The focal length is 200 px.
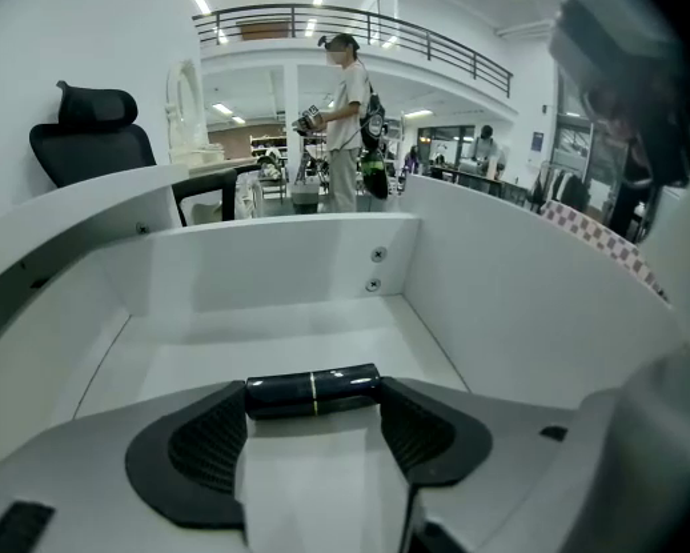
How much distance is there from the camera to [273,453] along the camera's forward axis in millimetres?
76

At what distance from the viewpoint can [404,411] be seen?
0.067m

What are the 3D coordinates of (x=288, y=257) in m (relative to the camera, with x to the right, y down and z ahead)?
(-0.044, -0.015, 0.151)

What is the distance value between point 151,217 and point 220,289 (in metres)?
0.090

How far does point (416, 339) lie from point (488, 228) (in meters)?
0.096

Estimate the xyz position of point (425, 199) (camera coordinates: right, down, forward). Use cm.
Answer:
(6.7, -6.3, 15.8)

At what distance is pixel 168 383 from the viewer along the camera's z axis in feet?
0.304

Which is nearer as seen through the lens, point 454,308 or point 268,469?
point 268,469

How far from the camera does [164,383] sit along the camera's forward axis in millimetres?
92

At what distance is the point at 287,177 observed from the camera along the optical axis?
3.295m

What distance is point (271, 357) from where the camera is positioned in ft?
0.415

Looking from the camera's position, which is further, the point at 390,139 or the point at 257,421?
the point at 390,139

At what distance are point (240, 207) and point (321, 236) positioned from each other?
1132mm

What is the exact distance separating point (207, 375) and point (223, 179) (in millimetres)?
283

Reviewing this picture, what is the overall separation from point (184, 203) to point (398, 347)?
1360 mm

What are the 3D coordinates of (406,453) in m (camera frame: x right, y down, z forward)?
(0.027, 0.068, 0.062)

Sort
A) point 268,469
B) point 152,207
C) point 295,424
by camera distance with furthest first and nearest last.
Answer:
point 152,207, point 295,424, point 268,469

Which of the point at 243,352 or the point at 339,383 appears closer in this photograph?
the point at 339,383

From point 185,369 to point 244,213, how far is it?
3.833 ft

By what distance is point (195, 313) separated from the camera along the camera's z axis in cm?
14.9

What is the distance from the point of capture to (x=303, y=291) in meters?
0.171

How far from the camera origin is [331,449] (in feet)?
0.273

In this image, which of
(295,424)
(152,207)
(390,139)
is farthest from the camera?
(390,139)
